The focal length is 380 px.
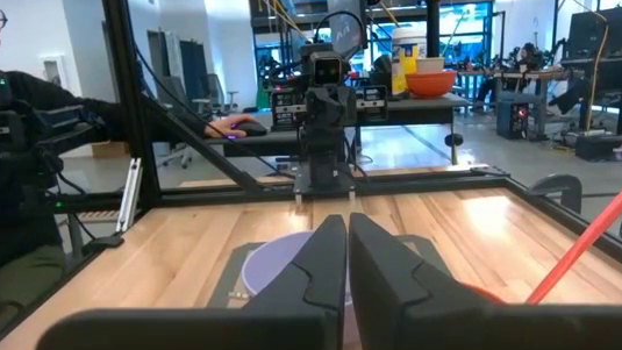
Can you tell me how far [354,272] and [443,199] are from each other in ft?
2.204

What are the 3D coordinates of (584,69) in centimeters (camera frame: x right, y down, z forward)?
(294.8, -114.1, 400.0)

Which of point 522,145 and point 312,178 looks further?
point 522,145

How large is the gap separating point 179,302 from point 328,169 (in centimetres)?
39.7

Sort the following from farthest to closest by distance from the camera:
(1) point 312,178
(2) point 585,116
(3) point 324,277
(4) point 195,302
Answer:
(2) point 585,116 > (1) point 312,178 > (4) point 195,302 > (3) point 324,277

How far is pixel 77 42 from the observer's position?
173.78 inches

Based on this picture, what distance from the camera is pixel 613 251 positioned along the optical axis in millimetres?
480

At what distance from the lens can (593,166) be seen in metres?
3.526

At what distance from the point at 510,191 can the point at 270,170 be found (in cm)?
59.8

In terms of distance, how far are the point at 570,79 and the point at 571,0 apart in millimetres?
1257

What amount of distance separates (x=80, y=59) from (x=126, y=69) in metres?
4.628

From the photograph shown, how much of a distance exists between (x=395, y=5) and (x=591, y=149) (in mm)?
3362

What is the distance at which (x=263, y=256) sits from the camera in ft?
1.326

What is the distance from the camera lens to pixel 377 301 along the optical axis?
0.246 ft

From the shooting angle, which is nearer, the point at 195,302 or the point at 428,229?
the point at 195,302

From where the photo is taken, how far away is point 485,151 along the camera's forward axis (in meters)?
4.314

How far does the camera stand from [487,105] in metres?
5.182

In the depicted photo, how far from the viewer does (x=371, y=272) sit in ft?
0.257

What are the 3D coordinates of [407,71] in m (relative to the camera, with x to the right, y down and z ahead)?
(0.298, -0.320, 1.157)

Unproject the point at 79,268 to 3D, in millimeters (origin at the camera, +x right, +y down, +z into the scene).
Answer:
(-337, 135, 551)

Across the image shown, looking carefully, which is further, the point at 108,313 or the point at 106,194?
the point at 106,194

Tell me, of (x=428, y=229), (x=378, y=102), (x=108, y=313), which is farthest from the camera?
(x=378, y=102)

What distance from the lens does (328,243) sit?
3.34 inches
